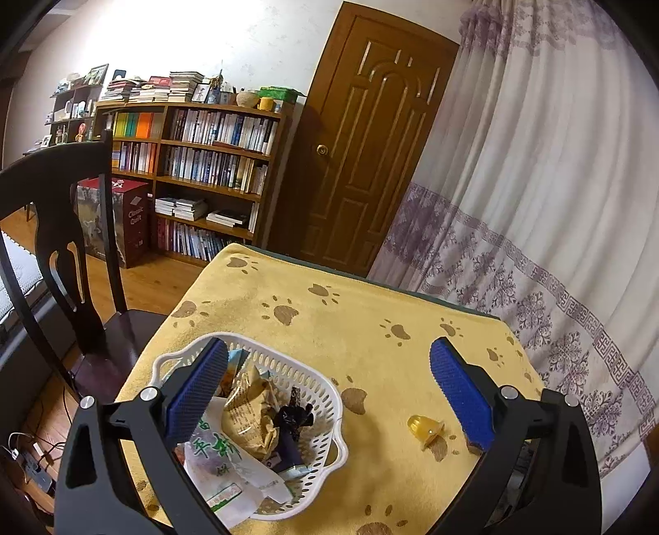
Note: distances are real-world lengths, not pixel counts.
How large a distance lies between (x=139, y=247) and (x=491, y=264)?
2104mm

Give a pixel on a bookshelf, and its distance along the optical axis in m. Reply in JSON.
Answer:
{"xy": [198, 173], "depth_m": 1.423}

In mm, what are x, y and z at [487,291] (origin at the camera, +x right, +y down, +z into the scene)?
(649, 88, 875)

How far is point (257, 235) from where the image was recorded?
163.5 cm

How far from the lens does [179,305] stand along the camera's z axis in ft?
1.114

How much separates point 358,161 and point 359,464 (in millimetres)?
1643

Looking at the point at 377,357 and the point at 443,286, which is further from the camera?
the point at 443,286

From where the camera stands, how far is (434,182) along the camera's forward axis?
1266 millimetres

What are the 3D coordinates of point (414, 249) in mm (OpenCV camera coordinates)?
(513, -120, 1435)

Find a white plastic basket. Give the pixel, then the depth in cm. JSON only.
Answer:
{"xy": [330, 395], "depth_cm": 23.1}

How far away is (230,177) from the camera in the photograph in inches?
56.88

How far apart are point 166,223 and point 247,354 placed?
5.674 ft

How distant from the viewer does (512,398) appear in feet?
0.196

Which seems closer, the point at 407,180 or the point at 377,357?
the point at 377,357

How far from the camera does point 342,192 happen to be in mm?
1668

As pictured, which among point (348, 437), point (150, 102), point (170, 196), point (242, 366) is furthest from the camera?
point (170, 196)

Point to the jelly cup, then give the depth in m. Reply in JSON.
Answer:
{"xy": [424, 428], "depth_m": 0.270}

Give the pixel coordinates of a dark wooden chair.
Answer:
(62, 231)

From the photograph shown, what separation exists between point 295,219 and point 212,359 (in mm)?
1718

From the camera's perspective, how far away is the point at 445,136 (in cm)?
115.3

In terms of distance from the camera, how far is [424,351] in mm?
438

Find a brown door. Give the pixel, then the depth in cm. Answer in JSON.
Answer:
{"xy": [367, 144], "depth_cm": 151.0}
